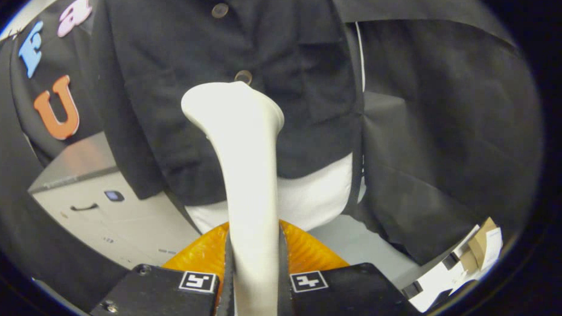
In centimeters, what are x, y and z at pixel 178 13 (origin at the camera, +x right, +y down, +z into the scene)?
(-13.3, -22.6, 16.1)

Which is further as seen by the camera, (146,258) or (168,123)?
(146,258)

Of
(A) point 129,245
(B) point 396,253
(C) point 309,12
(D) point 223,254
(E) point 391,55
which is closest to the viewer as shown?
(D) point 223,254

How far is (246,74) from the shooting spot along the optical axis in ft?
0.78

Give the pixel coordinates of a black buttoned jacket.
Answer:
(235, 64)

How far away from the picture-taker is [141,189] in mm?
247

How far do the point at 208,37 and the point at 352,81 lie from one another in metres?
0.26

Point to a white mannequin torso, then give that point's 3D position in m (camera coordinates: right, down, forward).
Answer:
(313,196), at (0.064, 0.086, 0.367)

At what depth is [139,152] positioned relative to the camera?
0.776 ft

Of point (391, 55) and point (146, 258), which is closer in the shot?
point (146, 258)

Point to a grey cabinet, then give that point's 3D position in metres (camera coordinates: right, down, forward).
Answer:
(108, 208), at (-0.372, 0.143, 0.285)

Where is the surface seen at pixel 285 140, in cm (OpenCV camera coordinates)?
(0.7, -3.1, 30.0)

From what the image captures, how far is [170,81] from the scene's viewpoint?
0.21 meters

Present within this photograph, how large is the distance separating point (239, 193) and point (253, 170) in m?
0.02

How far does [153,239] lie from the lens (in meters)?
0.38

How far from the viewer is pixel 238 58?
224 mm

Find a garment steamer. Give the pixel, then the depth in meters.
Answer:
(244, 166), 0.124 meters

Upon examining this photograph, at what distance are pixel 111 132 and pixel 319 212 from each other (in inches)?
16.40

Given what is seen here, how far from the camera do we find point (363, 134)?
942 mm

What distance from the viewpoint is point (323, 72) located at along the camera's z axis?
10.86 inches

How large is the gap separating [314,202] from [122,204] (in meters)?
0.40
